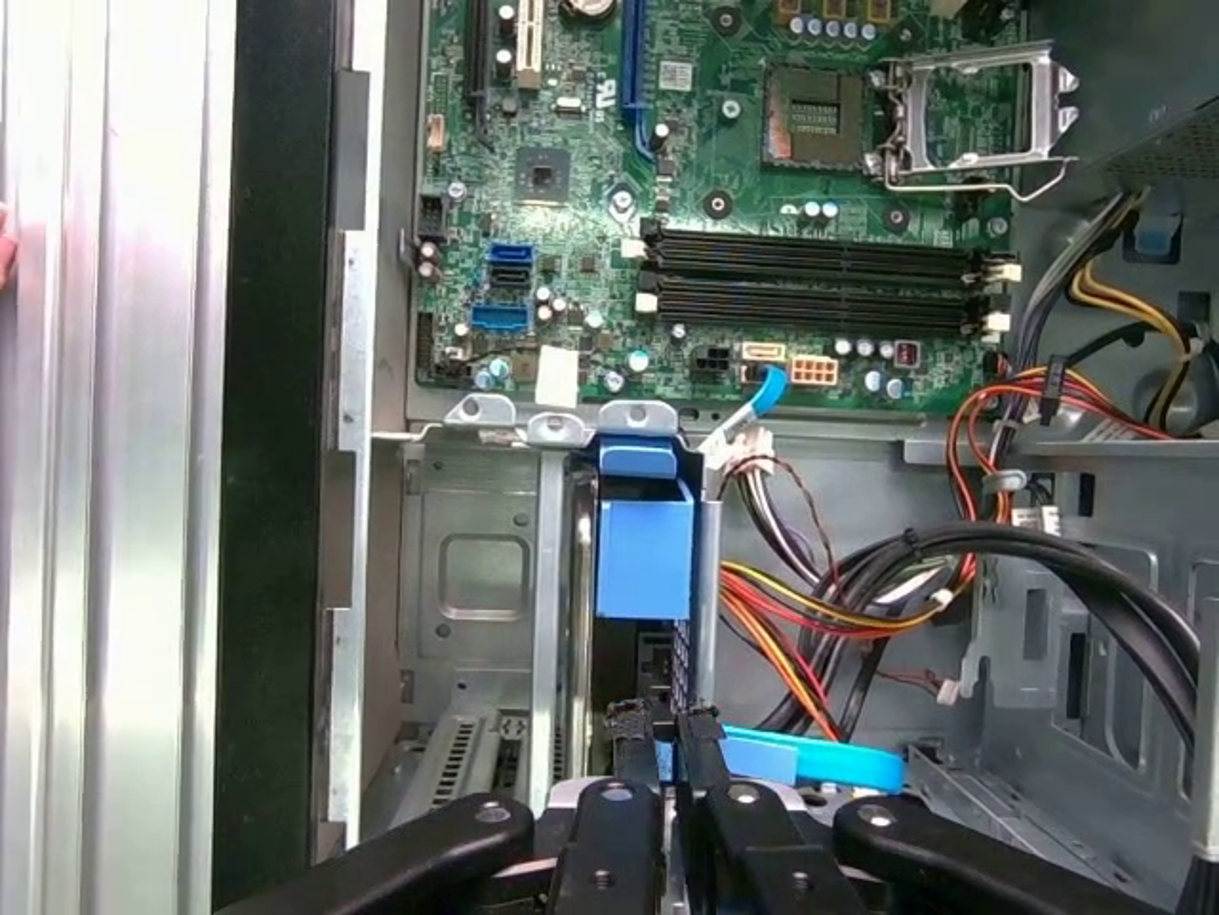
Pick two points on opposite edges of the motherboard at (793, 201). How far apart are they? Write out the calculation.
True span ≈ 24.6 cm
Edges: (421, 191), (1009, 208)
Apparent span = sqrt((1009 - 421)^2 + (208 - 191)^2) = 588 px
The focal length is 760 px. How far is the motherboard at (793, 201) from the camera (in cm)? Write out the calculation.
Distance = focal length * true span / apparent span = 760 * 24.6 / 588 = 31.8 cm
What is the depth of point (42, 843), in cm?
31.4
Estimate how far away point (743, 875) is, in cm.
8.8
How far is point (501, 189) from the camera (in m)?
0.305
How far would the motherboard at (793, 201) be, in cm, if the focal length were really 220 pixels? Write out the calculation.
Distance = focal length * true span / apparent span = 220 * 24.6 / 588 = 9.2 cm
